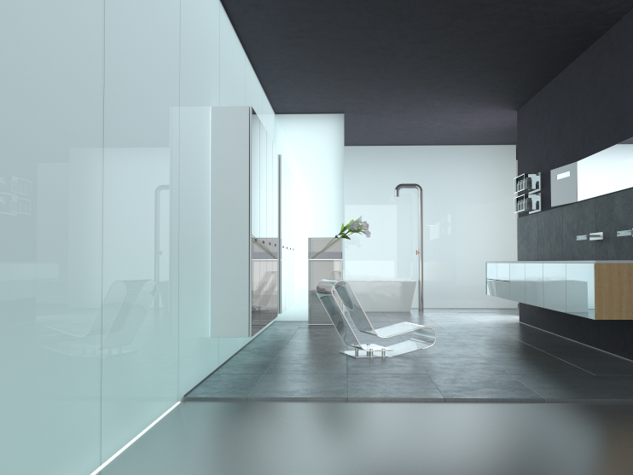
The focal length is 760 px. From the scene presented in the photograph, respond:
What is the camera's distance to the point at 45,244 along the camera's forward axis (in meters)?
3.28

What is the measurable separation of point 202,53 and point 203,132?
2.35 ft

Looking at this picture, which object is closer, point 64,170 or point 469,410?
point 64,170

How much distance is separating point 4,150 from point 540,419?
13.0 feet

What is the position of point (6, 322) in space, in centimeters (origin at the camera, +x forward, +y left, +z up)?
(291, 119, -33)

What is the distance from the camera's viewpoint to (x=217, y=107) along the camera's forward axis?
7.28 metres

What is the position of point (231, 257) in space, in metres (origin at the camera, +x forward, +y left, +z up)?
(7.23, 0.81, -0.20)

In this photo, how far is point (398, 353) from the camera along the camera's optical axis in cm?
861

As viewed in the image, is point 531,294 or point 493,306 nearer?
point 531,294

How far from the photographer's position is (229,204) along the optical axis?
724 centimetres

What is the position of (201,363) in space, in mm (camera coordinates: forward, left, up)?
(6806, 1032, -1135)

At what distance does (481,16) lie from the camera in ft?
27.4

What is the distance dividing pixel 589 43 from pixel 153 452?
758 cm

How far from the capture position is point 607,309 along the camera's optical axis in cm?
710

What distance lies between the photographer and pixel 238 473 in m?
3.91

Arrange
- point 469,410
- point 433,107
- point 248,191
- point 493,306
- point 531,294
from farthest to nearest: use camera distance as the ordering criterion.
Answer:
1. point 493,306
2. point 433,107
3. point 531,294
4. point 248,191
5. point 469,410

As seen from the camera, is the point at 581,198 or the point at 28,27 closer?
the point at 28,27

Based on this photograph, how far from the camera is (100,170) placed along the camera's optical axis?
13.2ft

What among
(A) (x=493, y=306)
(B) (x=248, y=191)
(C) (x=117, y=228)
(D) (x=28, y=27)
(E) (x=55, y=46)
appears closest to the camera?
(D) (x=28, y=27)

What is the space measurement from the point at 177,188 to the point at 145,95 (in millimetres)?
1088

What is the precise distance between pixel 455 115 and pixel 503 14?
226 inches

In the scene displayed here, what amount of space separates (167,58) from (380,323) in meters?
8.45

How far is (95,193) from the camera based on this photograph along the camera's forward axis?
394 cm
